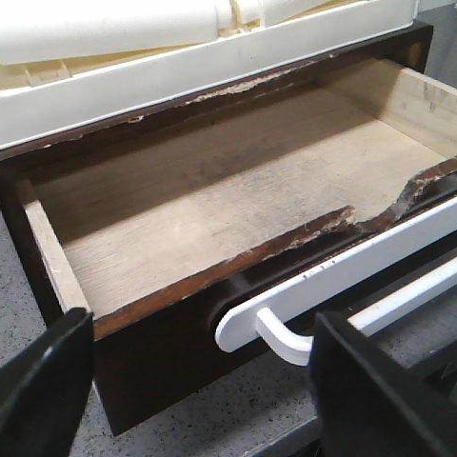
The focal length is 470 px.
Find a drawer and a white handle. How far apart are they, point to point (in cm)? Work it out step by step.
Drawer: at (177, 209), depth ≈ 33.4 cm
White handle: at (259, 316), depth ≈ 21.2 cm
Offset across the image ≈ 6.5 cm
Depth offset = 33.4 − 21.2 = 12.2 cm
Total distance = √(offset across the image² + depth offset²) = √(6.5² + 12.2²) = 13.8 cm
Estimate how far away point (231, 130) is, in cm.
41.2
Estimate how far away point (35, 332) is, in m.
0.405
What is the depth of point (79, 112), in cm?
25.6
